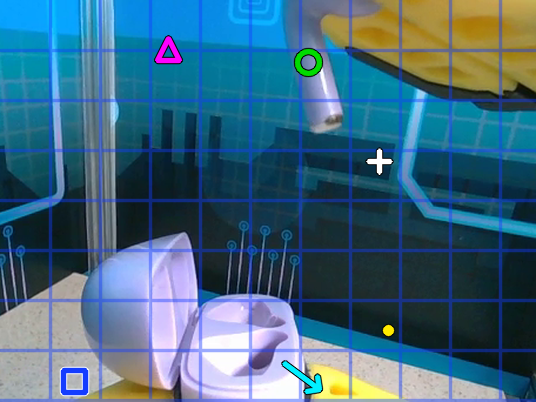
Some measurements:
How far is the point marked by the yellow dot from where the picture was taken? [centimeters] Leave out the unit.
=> 71.6
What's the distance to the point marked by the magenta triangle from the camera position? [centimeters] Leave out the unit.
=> 71.5
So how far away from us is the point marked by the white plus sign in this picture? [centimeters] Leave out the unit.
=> 65.9
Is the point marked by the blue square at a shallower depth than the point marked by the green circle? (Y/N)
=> N.
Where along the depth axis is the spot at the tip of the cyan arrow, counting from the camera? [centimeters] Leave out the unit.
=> 8.0
